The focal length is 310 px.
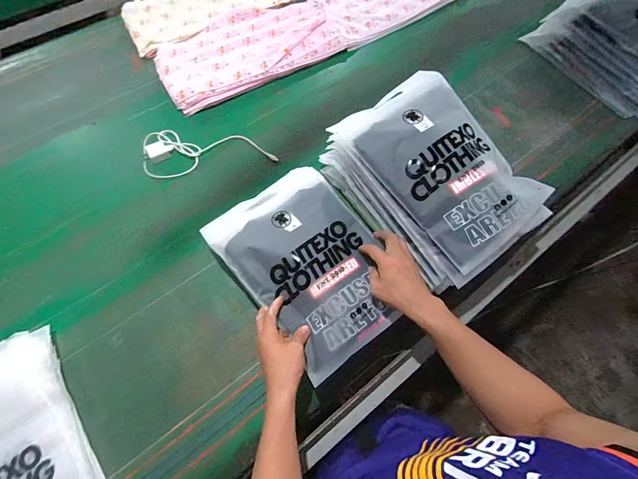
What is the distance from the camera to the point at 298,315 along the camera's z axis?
52.8 centimetres

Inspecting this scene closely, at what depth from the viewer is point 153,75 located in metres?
0.860

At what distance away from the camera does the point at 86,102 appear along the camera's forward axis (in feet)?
2.788

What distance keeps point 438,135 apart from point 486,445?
447 millimetres

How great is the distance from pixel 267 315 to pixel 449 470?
0.994ft

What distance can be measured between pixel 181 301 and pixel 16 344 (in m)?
0.266

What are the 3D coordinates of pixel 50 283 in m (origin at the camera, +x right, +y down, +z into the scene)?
(-0.544, 0.089, 0.629)

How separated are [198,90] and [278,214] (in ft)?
1.452

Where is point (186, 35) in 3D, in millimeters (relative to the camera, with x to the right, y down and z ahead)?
(-372, -574, 875)

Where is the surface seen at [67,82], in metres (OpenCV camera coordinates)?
(-0.712, -0.445, 0.882)

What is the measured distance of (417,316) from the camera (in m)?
0.451

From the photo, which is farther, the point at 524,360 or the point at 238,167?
the point at 524,360

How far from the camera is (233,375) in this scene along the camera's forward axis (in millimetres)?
555

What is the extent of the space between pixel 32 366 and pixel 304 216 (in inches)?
20.51

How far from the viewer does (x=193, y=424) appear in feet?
1.748

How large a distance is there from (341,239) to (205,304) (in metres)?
0.288

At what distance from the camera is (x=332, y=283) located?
20.70 inches

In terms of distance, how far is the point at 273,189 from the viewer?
2.026 ft

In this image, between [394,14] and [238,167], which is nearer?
[238,167]

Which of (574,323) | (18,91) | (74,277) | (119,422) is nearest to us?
(119,422)

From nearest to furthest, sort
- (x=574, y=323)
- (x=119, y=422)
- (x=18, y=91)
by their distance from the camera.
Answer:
(x=119, y=422), (x=574, y=323), (x=18, y=91)

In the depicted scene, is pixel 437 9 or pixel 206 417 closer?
pixel 206 417

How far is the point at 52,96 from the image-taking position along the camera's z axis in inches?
33.92
